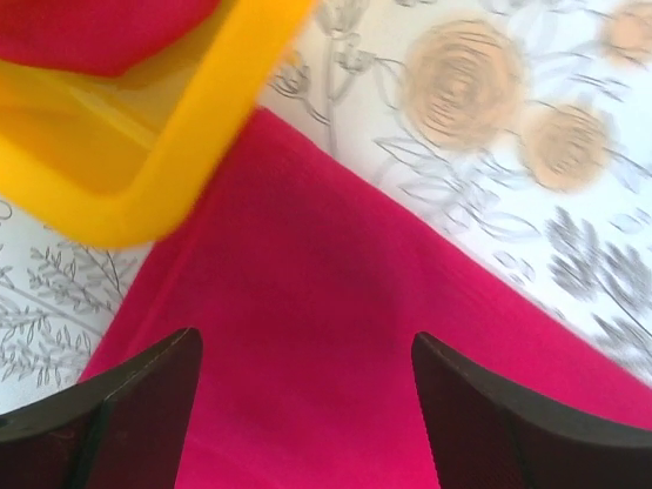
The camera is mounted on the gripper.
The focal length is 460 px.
- What is the current distance between the fingertips and the pink cloth at (307, 279)? (Unit: cm) Number only.
= 2.3
